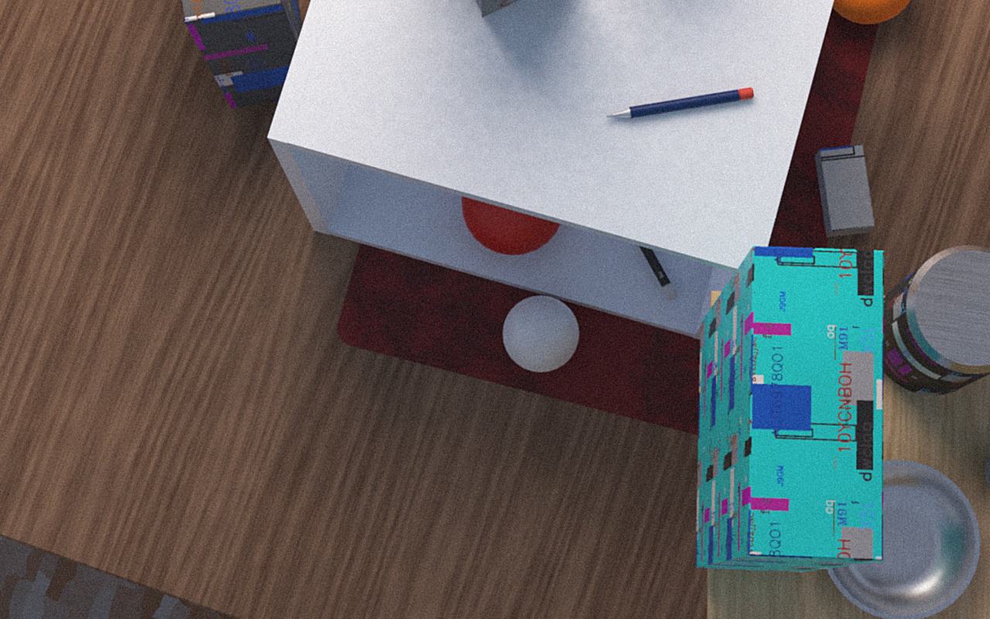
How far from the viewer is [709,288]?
4.511 ft

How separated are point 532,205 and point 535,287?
0.27 m

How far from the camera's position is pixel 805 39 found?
1.15m

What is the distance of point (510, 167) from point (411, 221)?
280 mm

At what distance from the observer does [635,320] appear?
141.0 centimetres

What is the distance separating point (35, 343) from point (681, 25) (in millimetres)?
578

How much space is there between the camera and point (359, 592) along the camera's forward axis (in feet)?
4.52

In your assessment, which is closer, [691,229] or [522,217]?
[691,229]

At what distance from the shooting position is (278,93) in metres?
1.42

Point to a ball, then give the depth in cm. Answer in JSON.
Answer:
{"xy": [541, 333], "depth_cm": 135.1}

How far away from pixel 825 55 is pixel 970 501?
462 mm

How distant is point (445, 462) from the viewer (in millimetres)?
1394

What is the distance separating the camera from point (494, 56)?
115.4 centimetres

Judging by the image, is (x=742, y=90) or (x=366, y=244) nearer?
(x=742, y=90)

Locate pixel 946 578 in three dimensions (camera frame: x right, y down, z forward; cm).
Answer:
(27.3, 16.2, 109.6)

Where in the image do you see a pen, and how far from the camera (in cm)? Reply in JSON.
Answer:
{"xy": [685, 103], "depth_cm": 114.1}

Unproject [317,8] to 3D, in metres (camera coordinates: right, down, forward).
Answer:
(-0.114, -0.193, 1.159)

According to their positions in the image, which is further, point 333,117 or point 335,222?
point 335,222

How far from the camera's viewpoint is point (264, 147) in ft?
4.71
